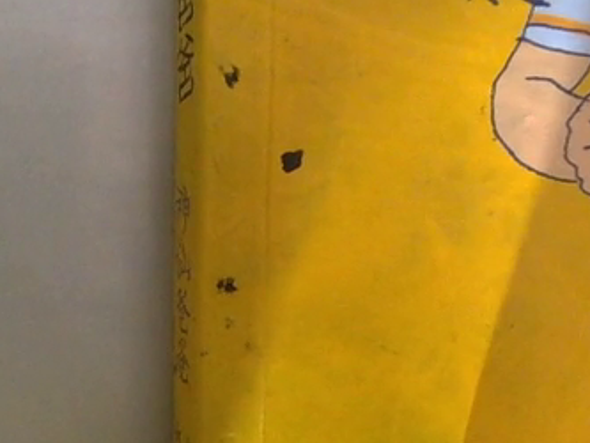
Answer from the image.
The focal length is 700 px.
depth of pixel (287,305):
3.1 inches
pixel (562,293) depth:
3.4 inches
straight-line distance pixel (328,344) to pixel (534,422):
1.2 inches
